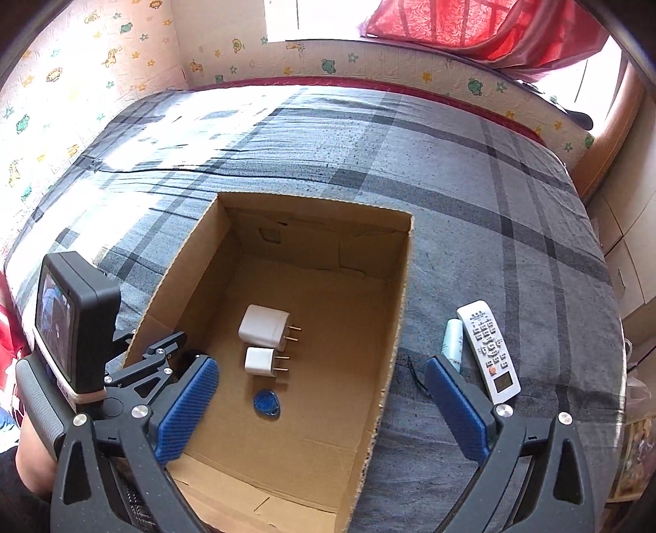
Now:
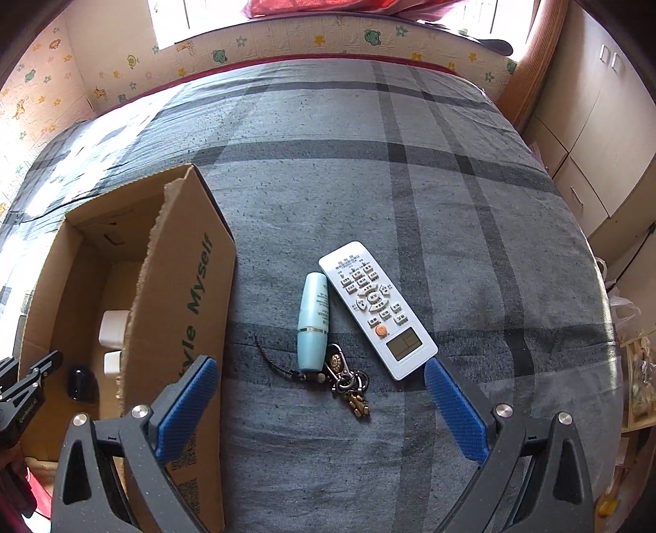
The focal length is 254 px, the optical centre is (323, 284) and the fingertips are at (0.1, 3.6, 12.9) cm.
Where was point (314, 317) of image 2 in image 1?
[455, 353]
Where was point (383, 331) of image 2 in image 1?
[493, 370]
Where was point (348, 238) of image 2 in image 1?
[474, 295]
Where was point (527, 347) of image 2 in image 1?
[568, 400]
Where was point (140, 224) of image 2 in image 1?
[318, 236]
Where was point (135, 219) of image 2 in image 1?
[313, 230]
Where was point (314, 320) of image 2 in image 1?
[455, 355]
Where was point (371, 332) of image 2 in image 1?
[486, 370]
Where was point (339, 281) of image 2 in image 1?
[472, 329]
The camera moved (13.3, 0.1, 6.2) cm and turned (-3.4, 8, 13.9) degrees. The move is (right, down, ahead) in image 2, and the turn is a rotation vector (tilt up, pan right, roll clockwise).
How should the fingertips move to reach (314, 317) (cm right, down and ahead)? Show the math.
Same point in image 1: (455, 353)
Lens distortion: too large to triangulate
Estimated depth ≈ 20.9 cm
Right of the camera = (x - centre x) * depth / focal length = (314 - 323) * 20.9 / 254 = -0.7 cm
Down from the camera = (y - centre y) * depth / focal length = (317 - 284) * 20.9 / 254 = 2.7 cm
Offset = (right, down, depth) - fingertips = (-0.7, 2.7, 20.9) - (0.1, 3.6, 12.9) = (-0.8, -0.9, 8.0) cm
Between the fingers? no
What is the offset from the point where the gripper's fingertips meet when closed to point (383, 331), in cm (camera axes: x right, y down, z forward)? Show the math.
Same point in image 1: (493, 370)
Lens distortion: too large to triangulate
Estimated depth ≈ 20.7 cm
Right of the camera ≈ 5.1 cm
Down from the camera ≈ 3.9 cm
Offset = (right, down, depth) - fingertips = (5.1, 3.9, 20.7) - (0.1, 3.6, 12.9) = (5.0, 0.3, 7.8) cm
Between the fingers? no
